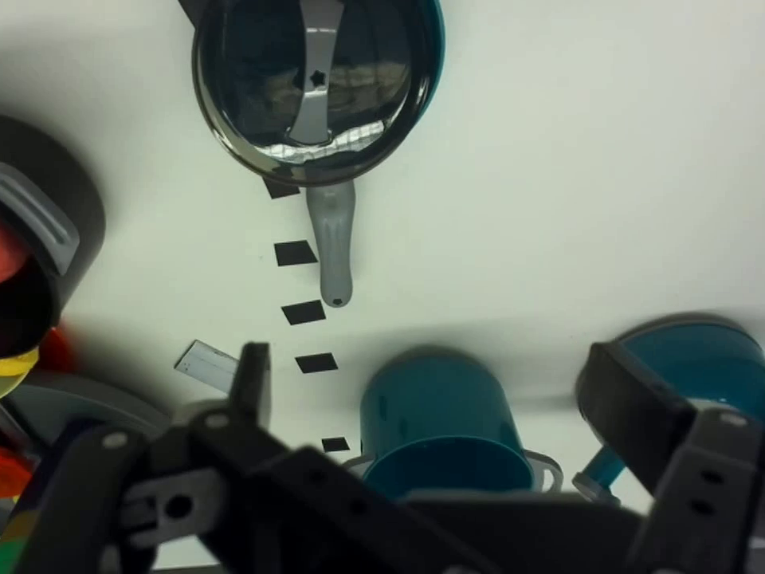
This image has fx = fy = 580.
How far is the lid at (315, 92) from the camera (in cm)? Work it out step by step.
Actual size ~ 11.3 cm
Endpoints: (197, 92), (429, 92)
Size in pixels = 429 - 197 = 232 px
Depth = focal length * actual size / size in pixels = 580 * 11.3 / 232 = 28.2 cm
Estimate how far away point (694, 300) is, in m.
0.393
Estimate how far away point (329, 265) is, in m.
0.353
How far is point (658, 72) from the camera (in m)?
0.301
